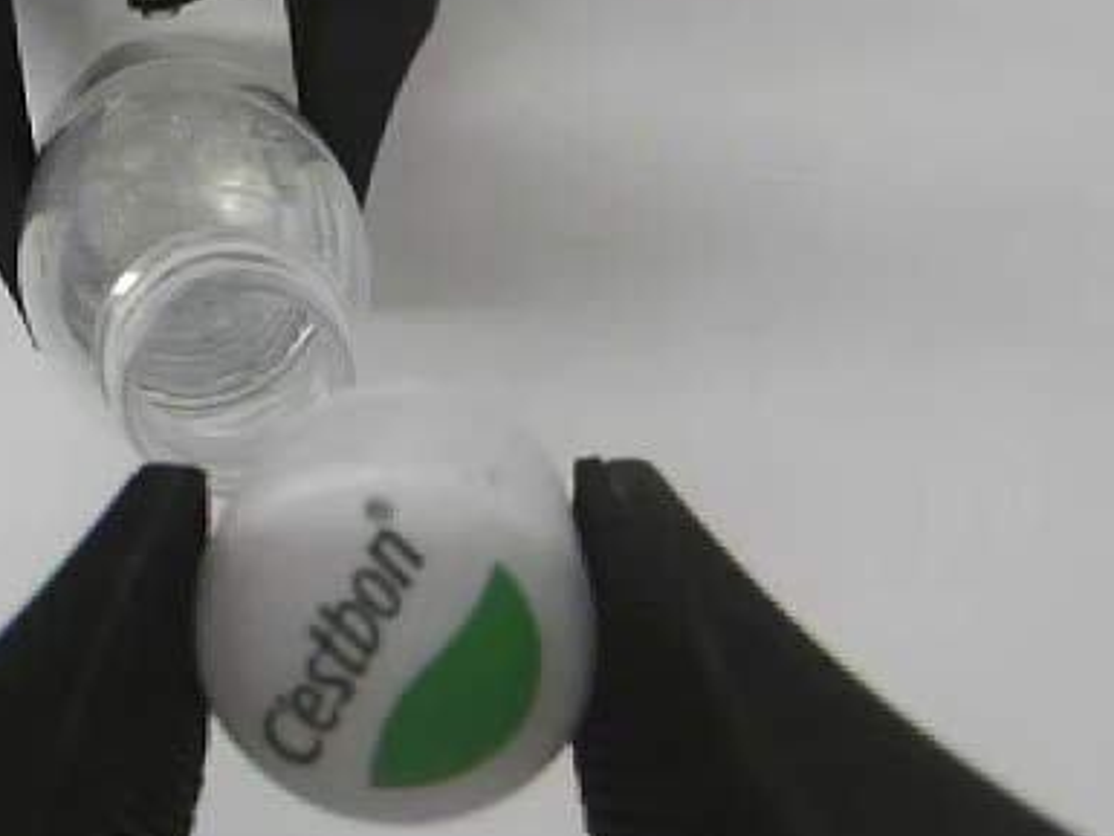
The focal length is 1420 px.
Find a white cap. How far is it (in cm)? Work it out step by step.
Location: (394, 629)
Opposite edges: (202, 596), (592, 618)
Size in the image = sqrt((592 - 202)**2 + (618 - 596)**2) = 391 px
Actual size ~ 2.9 cm
Depth = focal length * actual size / size in the image = 1420 * 2.9 / 391 = 10.5 cm
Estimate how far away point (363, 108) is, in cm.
23.1
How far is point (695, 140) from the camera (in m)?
0.35
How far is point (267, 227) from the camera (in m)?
0.20
